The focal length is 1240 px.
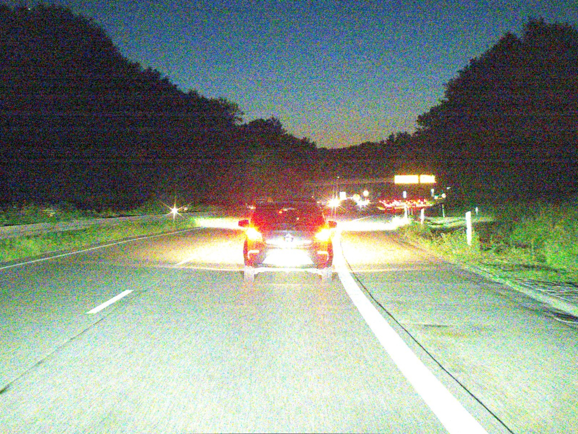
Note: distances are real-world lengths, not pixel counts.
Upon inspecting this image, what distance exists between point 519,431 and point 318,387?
2.18 m

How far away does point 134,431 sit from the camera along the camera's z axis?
814cm

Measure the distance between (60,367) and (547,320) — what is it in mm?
7690

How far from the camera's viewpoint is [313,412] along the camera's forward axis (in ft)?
29.3

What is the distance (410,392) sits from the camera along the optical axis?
9.96 metres

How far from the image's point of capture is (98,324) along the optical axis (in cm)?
1473

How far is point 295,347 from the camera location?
1312 cm

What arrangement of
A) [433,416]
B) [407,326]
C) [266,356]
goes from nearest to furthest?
1. [433,416]
2. [266,356]
3. [407,326]

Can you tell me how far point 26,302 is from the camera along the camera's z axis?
17.7 m

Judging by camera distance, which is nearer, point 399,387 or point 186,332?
point 399,387

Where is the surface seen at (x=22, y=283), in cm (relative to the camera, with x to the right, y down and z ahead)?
(-466, 115, 2163)

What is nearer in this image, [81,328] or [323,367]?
[323,367]

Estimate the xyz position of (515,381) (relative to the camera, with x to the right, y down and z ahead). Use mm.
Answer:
(1962, 1406, 10731)

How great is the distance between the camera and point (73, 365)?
1126 cm

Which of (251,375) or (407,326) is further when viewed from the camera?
(407,326)

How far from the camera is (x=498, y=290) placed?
21854mm

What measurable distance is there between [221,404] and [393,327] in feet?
20.2

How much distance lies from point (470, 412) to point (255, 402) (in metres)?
1.60

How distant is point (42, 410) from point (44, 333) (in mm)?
5036

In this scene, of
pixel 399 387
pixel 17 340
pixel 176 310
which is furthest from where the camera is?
pixel 176 310

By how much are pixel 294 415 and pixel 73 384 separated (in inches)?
88.8

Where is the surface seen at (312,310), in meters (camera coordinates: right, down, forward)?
(0.33, 1.28, 17.21)

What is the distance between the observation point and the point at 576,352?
1291 cm
